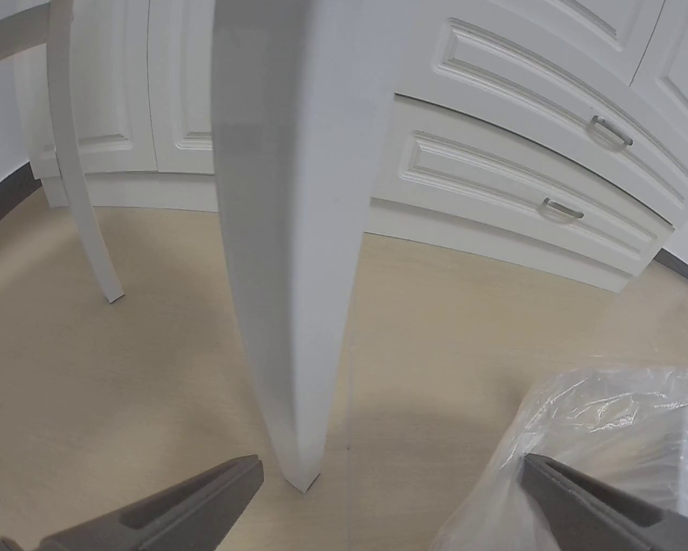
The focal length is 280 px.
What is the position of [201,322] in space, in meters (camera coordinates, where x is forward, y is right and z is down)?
(0.351, -0.189, 0.056)

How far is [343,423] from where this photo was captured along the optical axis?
10.63 inches

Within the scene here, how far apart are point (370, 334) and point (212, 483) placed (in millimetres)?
320

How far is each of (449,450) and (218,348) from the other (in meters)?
0.297

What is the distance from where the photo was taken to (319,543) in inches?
6.87

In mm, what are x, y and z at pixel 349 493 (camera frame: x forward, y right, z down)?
(213, 0, 201)

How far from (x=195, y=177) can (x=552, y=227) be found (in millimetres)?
735

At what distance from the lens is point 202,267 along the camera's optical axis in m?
0.436

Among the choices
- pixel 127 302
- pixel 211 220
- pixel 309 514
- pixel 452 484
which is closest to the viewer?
pixel 309 514

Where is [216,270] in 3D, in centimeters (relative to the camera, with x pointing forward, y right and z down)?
(43.7, -20.4, -1.3)

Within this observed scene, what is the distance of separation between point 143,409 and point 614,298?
3.465ft

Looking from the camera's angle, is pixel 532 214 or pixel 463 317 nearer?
pixel 463 317

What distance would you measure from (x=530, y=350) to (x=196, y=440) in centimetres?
48.4

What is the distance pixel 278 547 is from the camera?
16.8 cm

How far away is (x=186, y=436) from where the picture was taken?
236mm

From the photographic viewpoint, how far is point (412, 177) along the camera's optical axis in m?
0.492

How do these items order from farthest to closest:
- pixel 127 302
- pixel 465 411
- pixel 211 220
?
pixel 211 220, pixel 127 302, pixel 465 411

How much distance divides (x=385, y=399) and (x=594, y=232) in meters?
0.616

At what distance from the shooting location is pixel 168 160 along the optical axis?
0.482m

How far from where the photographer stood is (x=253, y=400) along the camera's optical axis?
278 mm

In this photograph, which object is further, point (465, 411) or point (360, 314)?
point (360, 314)

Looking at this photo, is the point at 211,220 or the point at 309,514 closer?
the point at 309,514

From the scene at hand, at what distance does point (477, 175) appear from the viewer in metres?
0.470
